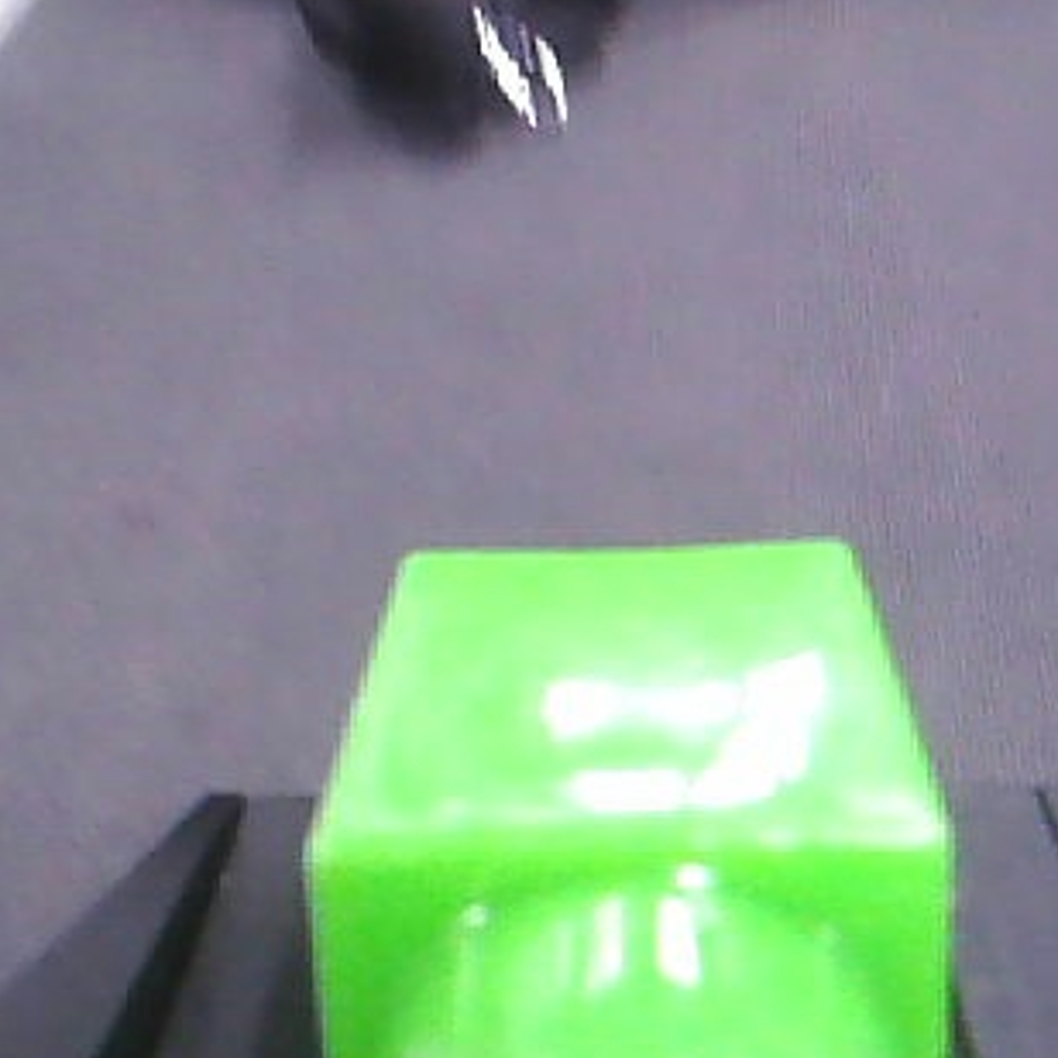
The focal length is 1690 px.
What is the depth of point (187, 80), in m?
0.59
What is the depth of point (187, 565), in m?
0.41
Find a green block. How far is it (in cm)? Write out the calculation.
Position in the image: (630, 853)
Edge pixels: (318, 939), (950, 929)
Span in the image = √((950 - 318)² + (939 - 929)²) = 632 px
Physical span ≈ 3.3 cm
Depth = focal length · physical span / span in the image = 1690 · 3.3 / 632 = 8.8 cm
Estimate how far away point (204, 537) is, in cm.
41.7
